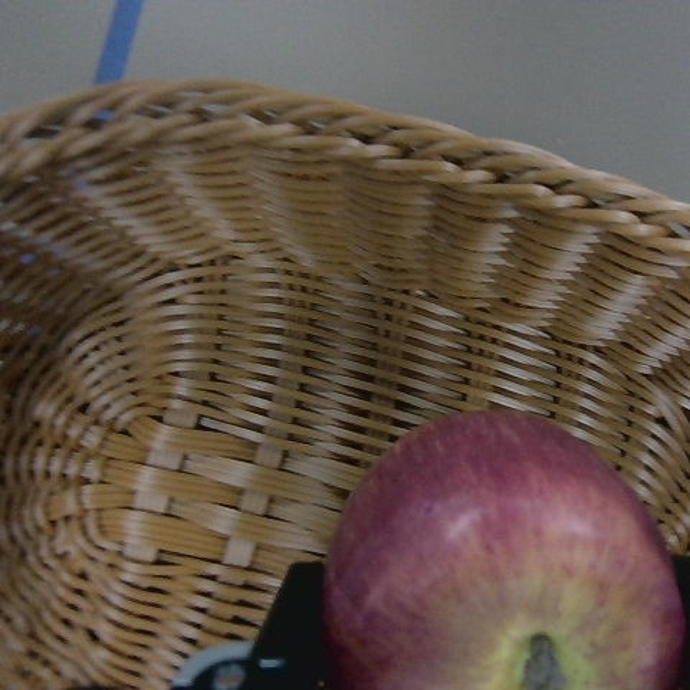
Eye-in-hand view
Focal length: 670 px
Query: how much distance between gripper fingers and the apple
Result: 1.4in
